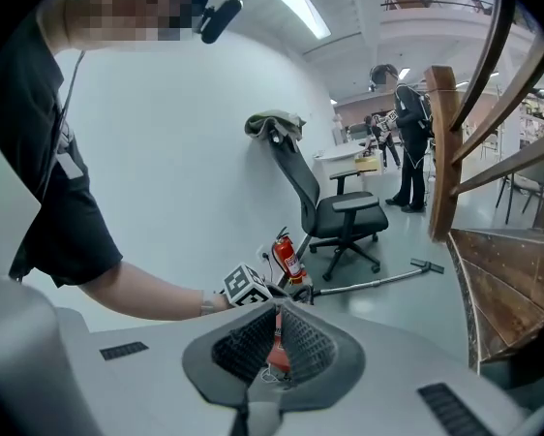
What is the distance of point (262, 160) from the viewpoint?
3.523 ft

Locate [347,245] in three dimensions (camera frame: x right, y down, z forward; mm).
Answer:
(640, 228, 1135)

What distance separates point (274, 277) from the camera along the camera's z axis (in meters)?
1.14

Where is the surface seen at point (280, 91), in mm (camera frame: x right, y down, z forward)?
(77, -1338, 1299)

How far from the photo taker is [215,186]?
778 millimetres

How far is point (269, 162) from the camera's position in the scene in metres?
1.14

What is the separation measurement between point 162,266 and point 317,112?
2753 millimetres

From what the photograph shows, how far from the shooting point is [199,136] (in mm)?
700

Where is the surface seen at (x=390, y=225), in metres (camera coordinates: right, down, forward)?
(1.272, 0.062, 1.314)

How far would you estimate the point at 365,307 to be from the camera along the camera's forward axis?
77.6 cm

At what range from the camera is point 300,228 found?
1474mm

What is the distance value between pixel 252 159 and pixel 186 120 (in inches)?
18.92

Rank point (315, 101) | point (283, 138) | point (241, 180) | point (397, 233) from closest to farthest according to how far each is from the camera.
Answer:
1. point (283, 138)
2. point (241, 180)
3. point (397, 233)
4. point (315, 101)

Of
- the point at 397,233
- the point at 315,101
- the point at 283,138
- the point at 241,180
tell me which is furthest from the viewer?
the point at 315,101

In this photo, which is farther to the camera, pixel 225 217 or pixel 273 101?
pixel 273 101

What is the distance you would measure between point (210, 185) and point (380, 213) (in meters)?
1.07

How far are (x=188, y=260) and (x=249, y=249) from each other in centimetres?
39.8

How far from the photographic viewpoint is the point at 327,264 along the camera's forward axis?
1.25 m

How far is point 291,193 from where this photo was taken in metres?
1.37

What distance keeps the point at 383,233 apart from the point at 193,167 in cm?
168.5

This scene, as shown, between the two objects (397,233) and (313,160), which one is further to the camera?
(313,160)

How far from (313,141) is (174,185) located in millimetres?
1794

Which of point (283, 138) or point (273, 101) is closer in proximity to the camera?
point (283, 138)
